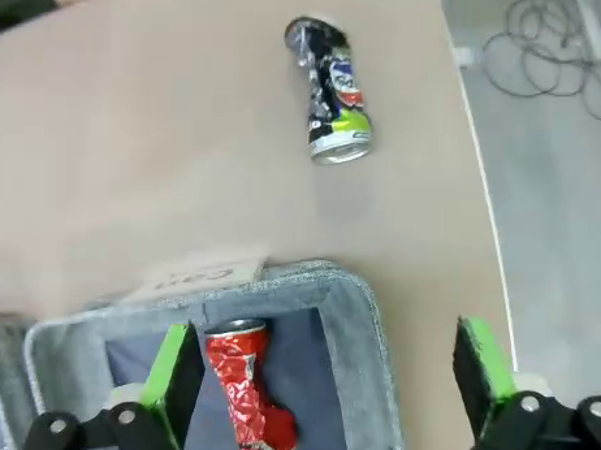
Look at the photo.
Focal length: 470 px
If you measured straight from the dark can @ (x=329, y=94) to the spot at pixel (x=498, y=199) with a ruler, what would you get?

40.9 in

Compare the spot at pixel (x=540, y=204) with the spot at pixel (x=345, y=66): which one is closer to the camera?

the spot at pixel (x=345, y=66)

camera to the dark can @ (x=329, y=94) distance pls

14.9 in

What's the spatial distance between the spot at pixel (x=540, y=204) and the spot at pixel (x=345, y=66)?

42.8 in

